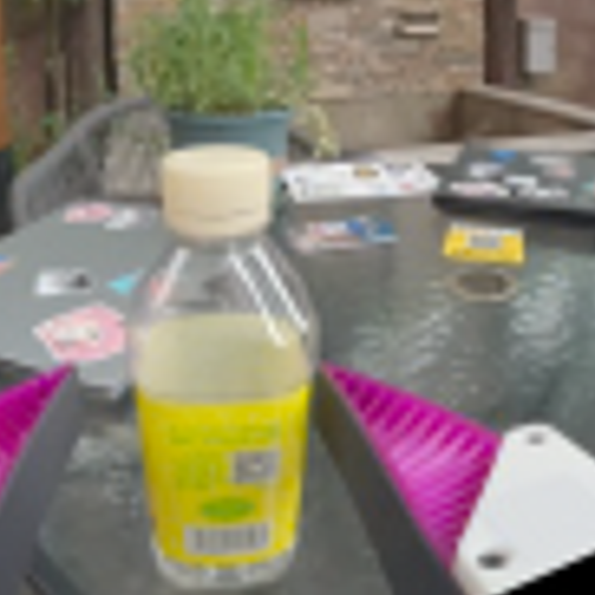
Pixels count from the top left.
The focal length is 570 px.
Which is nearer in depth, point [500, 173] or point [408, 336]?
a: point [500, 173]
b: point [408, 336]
b
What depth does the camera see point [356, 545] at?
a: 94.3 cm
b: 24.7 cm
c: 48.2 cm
b
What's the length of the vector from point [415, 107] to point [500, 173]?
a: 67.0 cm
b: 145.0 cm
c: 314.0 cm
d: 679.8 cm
c
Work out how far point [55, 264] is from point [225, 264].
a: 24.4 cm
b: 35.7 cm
b
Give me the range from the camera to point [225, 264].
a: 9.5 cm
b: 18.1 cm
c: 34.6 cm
b
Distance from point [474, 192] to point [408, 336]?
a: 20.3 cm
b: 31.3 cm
b
